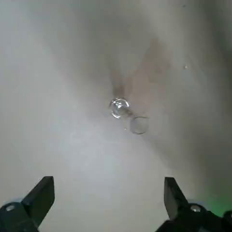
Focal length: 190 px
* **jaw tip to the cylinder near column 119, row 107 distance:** 0.391 m
